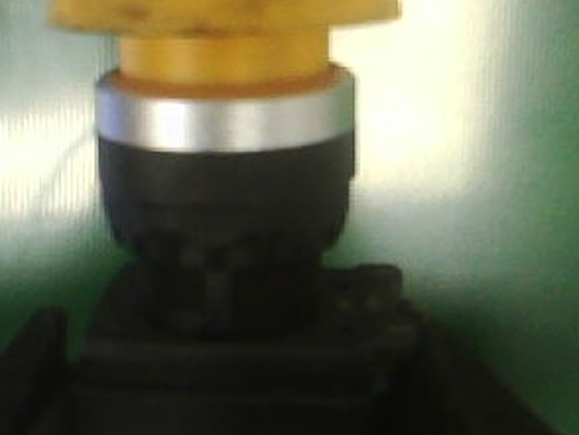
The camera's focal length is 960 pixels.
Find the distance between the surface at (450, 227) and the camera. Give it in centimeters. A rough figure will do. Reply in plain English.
The depth of the surface at (450, 227) is 18 cm.
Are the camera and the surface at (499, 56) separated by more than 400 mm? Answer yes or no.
no
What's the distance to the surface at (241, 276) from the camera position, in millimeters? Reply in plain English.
From the lens, the surface at (241, 276) is about 107 mm away.
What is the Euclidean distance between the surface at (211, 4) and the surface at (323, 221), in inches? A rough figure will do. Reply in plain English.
The direct distance between the surface at (211, 4) and the surface at (323, 221) works out to 1 in.
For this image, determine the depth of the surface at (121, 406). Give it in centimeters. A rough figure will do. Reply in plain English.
The surface at (121, 406) lies at roughly 11 cm from the camera.
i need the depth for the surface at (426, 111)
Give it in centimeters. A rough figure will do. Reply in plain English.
Looking through the camera, the surface at (426, 111) is about 18 cm away.
